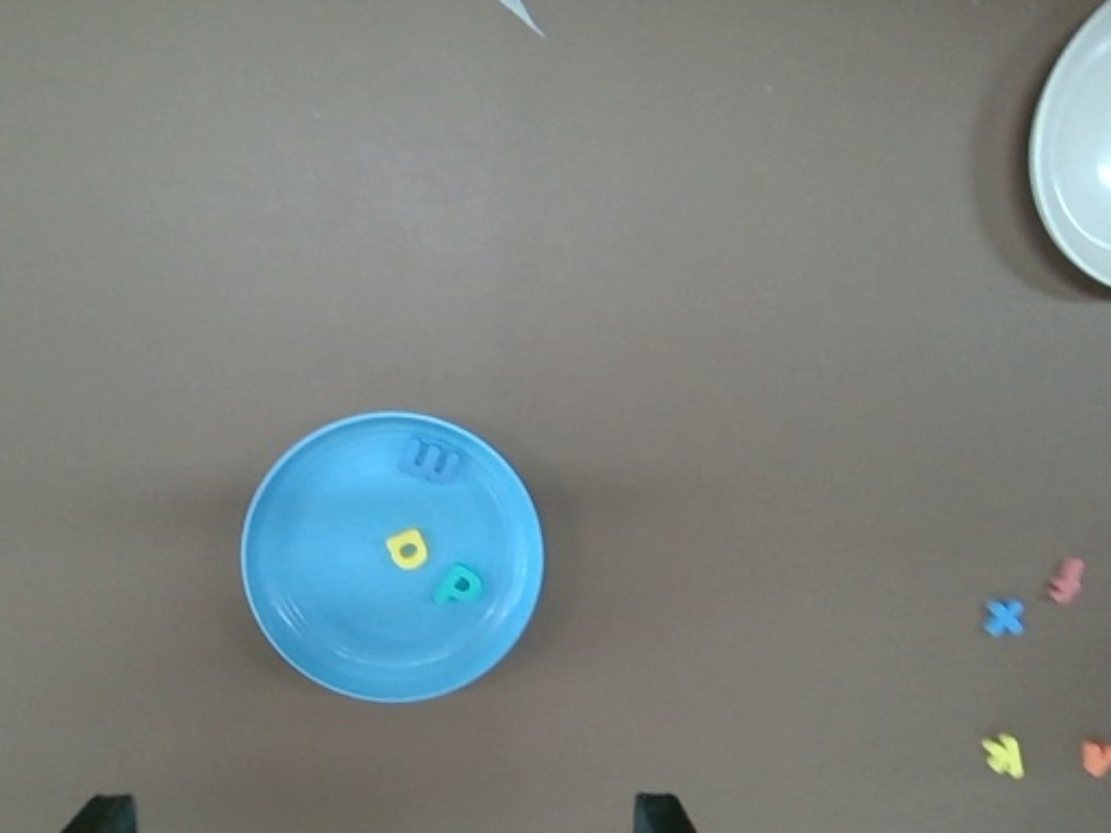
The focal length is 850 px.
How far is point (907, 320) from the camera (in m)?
0.566
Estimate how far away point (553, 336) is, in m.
0.555
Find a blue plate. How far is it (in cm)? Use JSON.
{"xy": [394, 560], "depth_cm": 57.3}
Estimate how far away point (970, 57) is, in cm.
53.4
